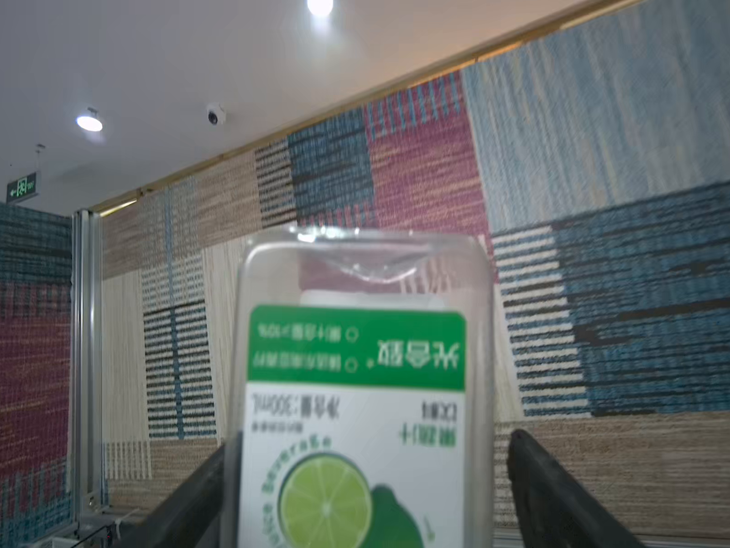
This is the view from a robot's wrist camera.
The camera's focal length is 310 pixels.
how far away is the surface at (416, 434) from the camera in this shot
Give it in centimeters. Round it. Write numbers in words.
seven centimetres
Please verify whether the lens is less than 23 centimetres from the surface at (217, 203). Yes or no?
no
please estimate depth for the surface at (371, 501)
Give it in centimeters. Round it. Write numbers in words.
seven centimetres
How far does the camera sit from the surface at (240, 360), in centimeters? Round it. Write numbers in words.
eight centimetres
is the surface at (466, 67) closer than 80 centimetres to the camera
Yes or no?
yes
in the picture how much farther away the surface at (18, 285) is than the surface at (351, 474)
Give it in centimeters. Round it. Write numbers in words.
fifty-one centimetres
